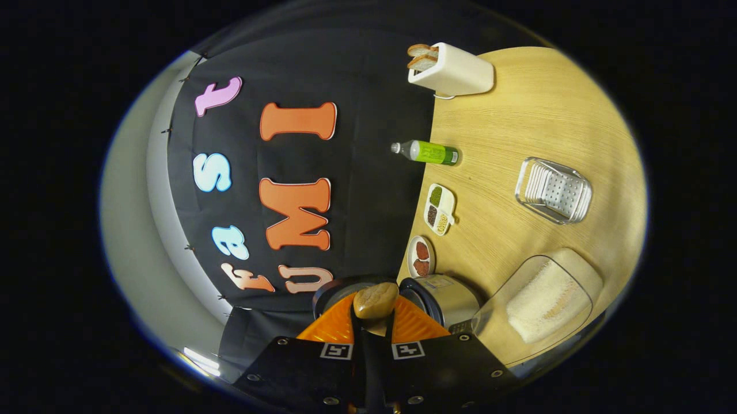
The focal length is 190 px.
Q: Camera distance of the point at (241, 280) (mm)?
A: 824 mm
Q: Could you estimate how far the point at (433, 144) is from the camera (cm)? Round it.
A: 44 cm
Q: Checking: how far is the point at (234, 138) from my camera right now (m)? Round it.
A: 0.52 m
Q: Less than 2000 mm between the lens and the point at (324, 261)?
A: Yes
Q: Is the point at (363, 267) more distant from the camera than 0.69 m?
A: Yes
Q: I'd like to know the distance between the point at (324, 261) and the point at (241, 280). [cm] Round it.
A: 58 cm
